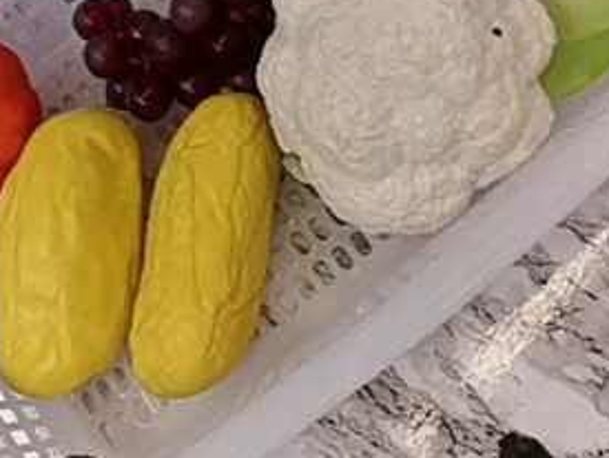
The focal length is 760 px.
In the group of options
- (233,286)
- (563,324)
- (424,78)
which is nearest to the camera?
(424,78)

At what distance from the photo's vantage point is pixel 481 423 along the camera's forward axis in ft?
0.95

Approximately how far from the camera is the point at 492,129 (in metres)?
0.25

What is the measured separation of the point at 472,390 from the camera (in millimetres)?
292

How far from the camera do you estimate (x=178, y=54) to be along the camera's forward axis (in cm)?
30.5

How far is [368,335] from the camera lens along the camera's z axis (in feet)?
0.66

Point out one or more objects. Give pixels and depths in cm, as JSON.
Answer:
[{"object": "green leaf", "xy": [587, 25], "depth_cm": 26.1}, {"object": "cauliflower", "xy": [401, 67], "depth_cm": 23.9}]

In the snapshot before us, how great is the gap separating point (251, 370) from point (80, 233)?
0.286 ft

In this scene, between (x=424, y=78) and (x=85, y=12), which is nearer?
(x=424, y=78)

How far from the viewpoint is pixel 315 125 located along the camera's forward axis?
0.25m

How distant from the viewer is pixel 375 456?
0.963 feet

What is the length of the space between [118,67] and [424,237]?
0.476 feet

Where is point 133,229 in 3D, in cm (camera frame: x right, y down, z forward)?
(-6.7, 0.1, 29.9)

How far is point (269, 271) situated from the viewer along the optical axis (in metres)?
0.32

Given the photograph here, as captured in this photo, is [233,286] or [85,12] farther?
[85,12]

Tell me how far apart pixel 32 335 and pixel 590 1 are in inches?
9.58

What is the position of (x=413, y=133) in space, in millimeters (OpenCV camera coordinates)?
(36, -31, 247)

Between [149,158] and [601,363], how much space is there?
20.9 centimetres
